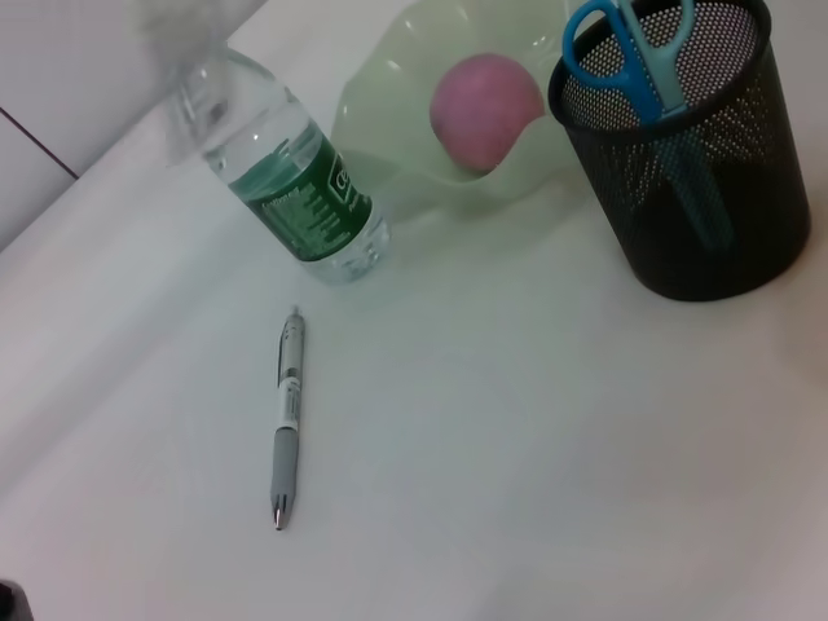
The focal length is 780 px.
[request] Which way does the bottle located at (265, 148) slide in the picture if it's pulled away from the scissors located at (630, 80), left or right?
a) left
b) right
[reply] a)
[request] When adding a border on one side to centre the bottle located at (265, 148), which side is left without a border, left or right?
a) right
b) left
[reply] a)
